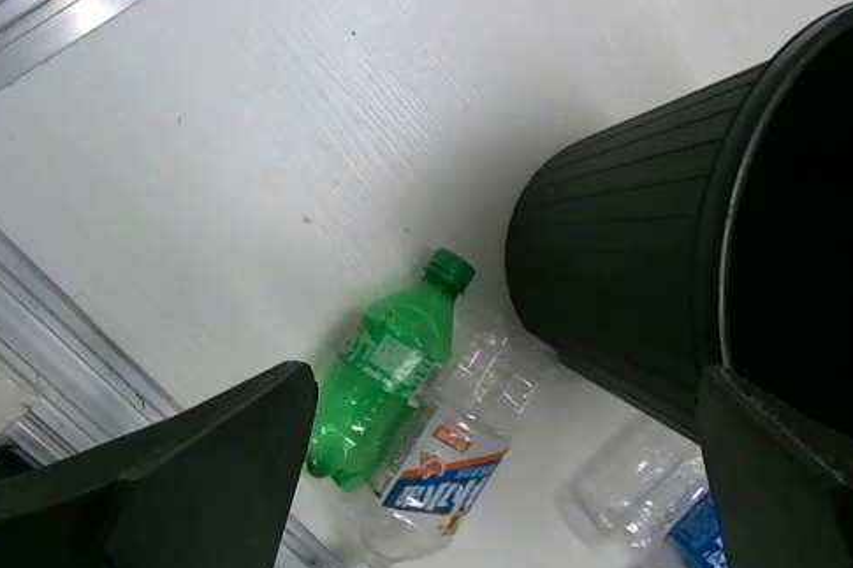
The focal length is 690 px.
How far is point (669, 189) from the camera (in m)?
0.293
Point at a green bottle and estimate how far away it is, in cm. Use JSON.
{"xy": [401, 343], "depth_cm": 41.9}
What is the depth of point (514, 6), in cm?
48.8
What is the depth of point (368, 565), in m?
0.431
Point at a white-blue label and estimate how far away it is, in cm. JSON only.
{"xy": [699, 540], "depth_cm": 54.3}
